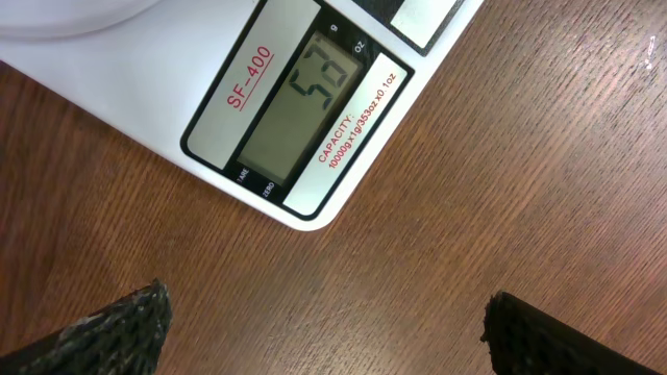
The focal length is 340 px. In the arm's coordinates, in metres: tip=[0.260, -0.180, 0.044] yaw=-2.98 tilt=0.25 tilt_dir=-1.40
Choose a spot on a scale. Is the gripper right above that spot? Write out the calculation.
Scale: pixel (263, 89)
Spot straight below the gripper: (332, 239)
Offset right in the image ≈ -0.024 m
Offset up in the image ≈ 0.062 m
Image right, in the arm's axes = (cos(yaw), sin(yaw)) = (cos(-2.98), sin(-2.98)) = (-0.987, -0.161)
Image up, in the arm's axes = (-sin(yaw), cos(yaw)) = (0.161, -0.987)
Move = offset right * image right + offset up * image up = -0.024 * (-0.987, -0.161) + 0.062 * (0.161, -0.987) = (0.034, -0.057) m
New position = tip + move = (0.260, -0.180) + (0.034, -0.057) = (0.294, -0.237) m
Length of the move = sqrt(0.034^2 + (-0.057)^2) = 0.066 m
Lined up (within 0.02 m)? 0.066 >= 0.02, so no
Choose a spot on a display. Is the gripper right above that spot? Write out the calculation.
Display: pixel (318, 82)
Spot straight below the gripper: (332, 239)
Offset right in the image ≈ -0.006 m
Offset up in the image ≈ 0.065 m
Image right, in the arm's axes = (cos(yaw), sin(yaw)) = (cos(-2.98), sin(-2.98)) = (-0.987, -0.161)
Image up, in the arm's axes = (-sin(yaw), cos(yaw)) = (0.161, -0.987)
Move = offset right * image right + offset up * image up = -0.006 * (-0.987, -0.161) + 0.065 * (0.161, -0.987) = (0.016, -0.063) m
New position = tip + move = (0.260, -0.180) + (0.016, -0.063) = (0.276, -0.243) m
Length of the move = sqrt(0.016^2 + (-0.063)^2) = 0.065 m
Lined up (within 0.02 m)? 0.065 >= 0.02, so no
